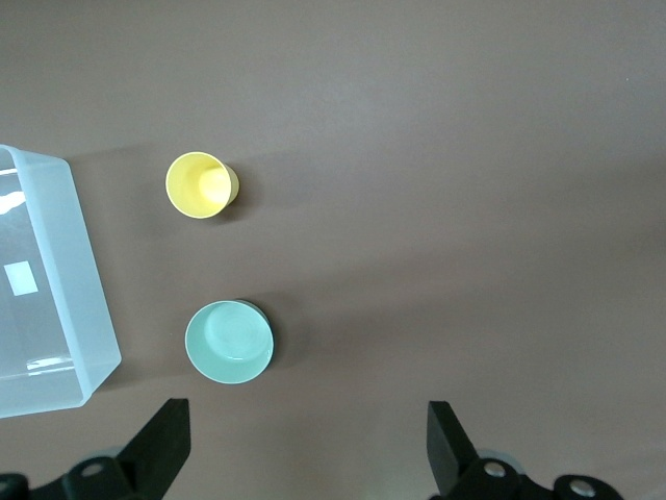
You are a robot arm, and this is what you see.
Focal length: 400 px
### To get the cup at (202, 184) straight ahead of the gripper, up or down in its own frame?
up

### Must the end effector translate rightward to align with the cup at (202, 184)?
Nope.

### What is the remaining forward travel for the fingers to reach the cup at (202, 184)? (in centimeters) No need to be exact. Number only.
40

